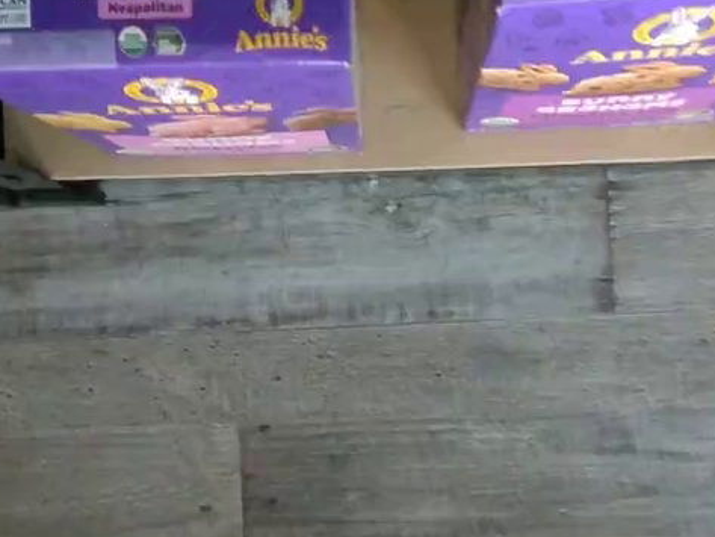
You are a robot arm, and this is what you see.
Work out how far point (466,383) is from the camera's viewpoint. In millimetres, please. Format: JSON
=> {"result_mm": 569}
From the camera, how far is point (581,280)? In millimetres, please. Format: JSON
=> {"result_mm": 571}
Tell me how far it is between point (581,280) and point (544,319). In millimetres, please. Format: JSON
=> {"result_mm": 34}
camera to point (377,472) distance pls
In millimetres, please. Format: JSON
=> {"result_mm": 568}
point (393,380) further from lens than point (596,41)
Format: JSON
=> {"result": true}
